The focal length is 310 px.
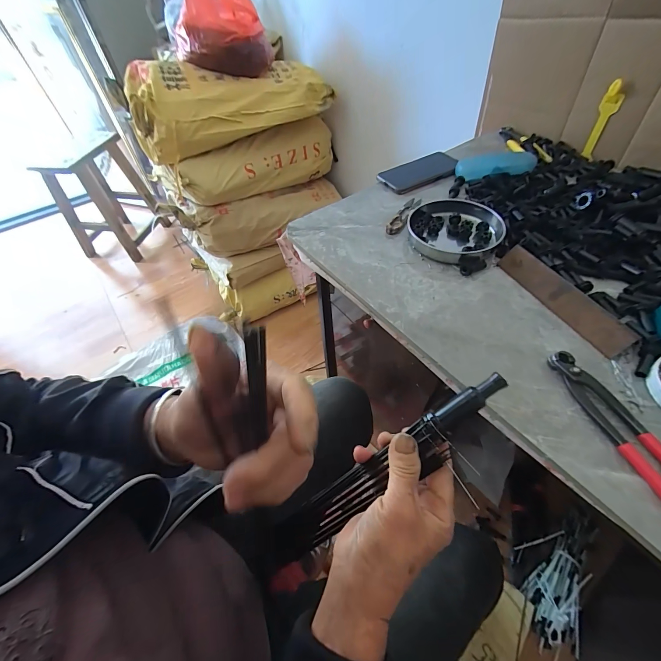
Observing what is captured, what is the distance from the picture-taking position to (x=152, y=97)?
92.3 cm

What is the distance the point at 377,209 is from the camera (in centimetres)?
57.2

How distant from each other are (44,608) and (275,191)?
1280 mm

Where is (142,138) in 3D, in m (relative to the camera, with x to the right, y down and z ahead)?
(-0.600, -0.613, 1.001)

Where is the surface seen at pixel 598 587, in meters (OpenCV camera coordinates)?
(0.684, 0.656, 0.802)

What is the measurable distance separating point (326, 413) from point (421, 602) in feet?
0.866

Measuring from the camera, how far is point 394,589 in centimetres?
20.8

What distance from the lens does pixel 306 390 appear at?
0.543 ft

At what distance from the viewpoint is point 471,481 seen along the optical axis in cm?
99.5

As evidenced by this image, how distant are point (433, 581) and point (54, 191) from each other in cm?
255.4

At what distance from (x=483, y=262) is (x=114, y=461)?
486mm

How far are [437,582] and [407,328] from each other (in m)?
0.330

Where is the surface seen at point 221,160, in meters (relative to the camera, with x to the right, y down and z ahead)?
(-0.364, -0.568, 1.047)

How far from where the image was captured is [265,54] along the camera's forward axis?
3.376ft

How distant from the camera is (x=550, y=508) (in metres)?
0.909

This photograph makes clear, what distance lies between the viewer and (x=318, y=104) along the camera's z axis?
1079mm

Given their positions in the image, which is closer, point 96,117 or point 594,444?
point 594,444

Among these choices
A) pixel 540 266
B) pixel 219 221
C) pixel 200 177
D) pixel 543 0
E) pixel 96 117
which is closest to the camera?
pixel 540 266

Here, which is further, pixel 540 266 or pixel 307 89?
pixel 307 89

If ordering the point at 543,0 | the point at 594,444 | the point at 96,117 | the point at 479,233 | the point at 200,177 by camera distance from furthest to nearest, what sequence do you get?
the point at 96,117 > the point at 200,177 > the point at 543,0 > the point at 479,233 > the point at 594,444

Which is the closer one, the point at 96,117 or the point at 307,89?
the point at 307,89

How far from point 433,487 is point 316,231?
1.394 ft

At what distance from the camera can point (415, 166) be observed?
0.657m
